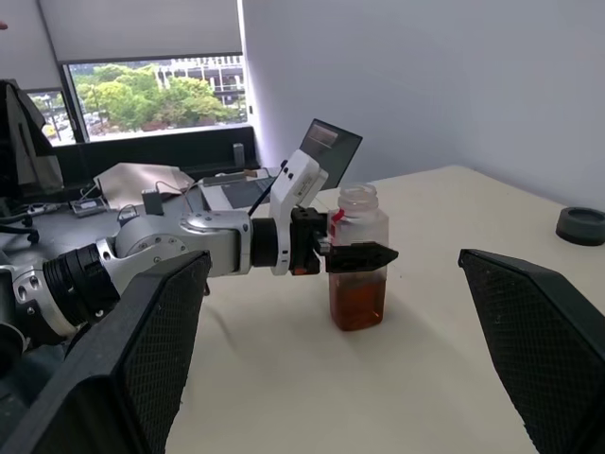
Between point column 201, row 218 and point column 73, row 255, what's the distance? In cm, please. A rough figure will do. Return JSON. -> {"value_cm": 10}
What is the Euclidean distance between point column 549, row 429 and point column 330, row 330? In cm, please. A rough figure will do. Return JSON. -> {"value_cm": 32}
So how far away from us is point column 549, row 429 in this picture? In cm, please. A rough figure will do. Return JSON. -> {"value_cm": 7}
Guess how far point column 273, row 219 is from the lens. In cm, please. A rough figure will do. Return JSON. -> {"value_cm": 33}
